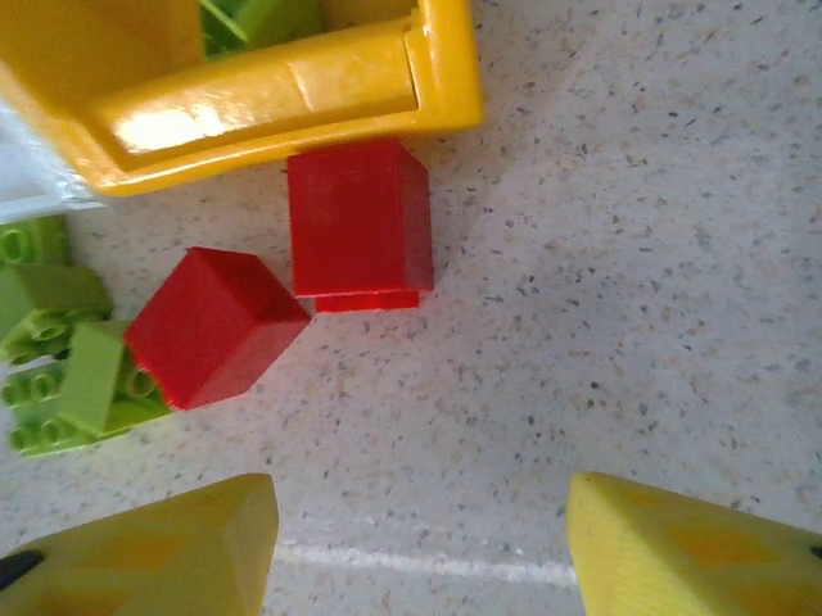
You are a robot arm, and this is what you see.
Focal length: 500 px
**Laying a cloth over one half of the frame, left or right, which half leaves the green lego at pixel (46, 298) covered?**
left

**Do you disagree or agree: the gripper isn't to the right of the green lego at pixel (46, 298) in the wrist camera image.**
disagree

